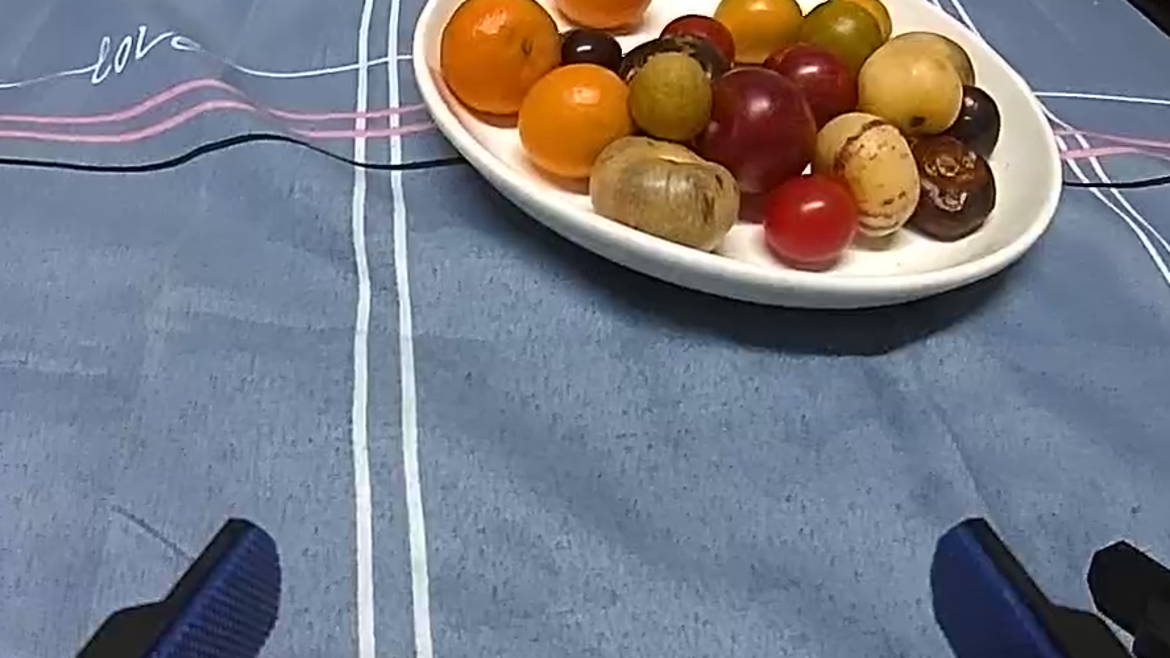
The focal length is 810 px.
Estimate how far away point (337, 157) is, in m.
0.27
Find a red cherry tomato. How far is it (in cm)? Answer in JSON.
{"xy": [810, 219], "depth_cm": 24.2}
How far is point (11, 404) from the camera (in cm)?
19.1
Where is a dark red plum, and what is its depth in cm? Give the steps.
Position in the image: (755, 114)
Endpoints: (716, 81), (798, 174)
Size in the image = sqrt((798 - 716)**2 + (174 - 81)**2) = 124 px
Real size ~ 3.9 cm
Depth = focal length * real size / size in the image = 810 * 3.9 / 124 = 25.5 cm
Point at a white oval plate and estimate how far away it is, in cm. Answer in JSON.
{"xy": [1019, 236], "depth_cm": 24.0}
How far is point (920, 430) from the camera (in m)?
0.22
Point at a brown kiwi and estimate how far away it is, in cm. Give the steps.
Position in the image: (663, 193)
Endpoints: (596, 165), (737, 217)
Size in the image = sqrt((737 - 596)**2 + (217 - 165)**2) = 150 px
Real size ~ 4.2 cm
Depth = focal length * real size / size in the image = 810 * 4.2 / 150 = 22.7 cm
